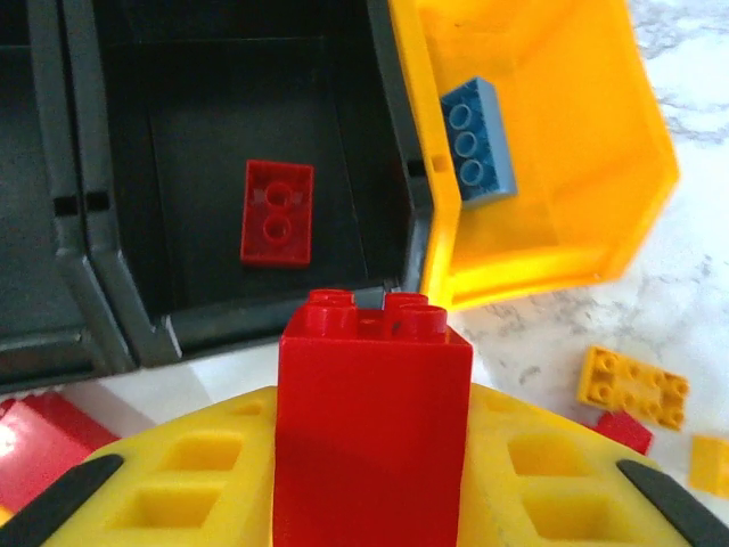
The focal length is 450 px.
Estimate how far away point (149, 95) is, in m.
0.226
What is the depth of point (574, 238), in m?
0.254
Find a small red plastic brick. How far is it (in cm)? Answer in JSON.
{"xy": [619, 426], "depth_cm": 22.9}
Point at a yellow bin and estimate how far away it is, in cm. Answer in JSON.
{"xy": [594, 160], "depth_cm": 23.3}
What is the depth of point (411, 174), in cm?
17.1
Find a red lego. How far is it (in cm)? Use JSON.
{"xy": [376, 381], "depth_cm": 7.0}
